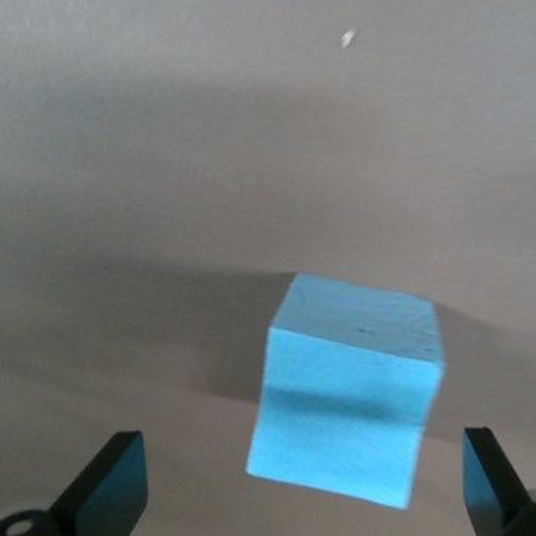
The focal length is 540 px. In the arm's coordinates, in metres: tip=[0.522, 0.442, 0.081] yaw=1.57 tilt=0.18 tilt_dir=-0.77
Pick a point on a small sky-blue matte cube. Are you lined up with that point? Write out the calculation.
Small sky-blue matte cube: at (347, 389)
Going straight down, the gripper lands at: (315, 407)
Offset right in the picture ≈ 0.011 m
Offset up in the picture ≈ 0.008 m
Picture right, in the arm's axes = (cos(yaw), sin(yaw)) = (cos(1.57), sin(1.57)) = (0.001, 1.000)
Picture up, in the arm's axes = (-sin(yaw), cos(yaw)) = (-1.000, 0.001)
Move = offset right × picture right + offset up × picture up = 0.011 × (0.001, 1.000) + 0.008 × (-1.000, 0.001) = (-0.008, 0.011) m
New position = tip + move = (0.522, 0.442) + (-0.008, 0.011) = (0.514, 0.453) m
Length of the move = √((-0.008)² + 0.011²) = 0.014 m
Lined up (within 0.02 m)? 0.014 < 0.02, so yes
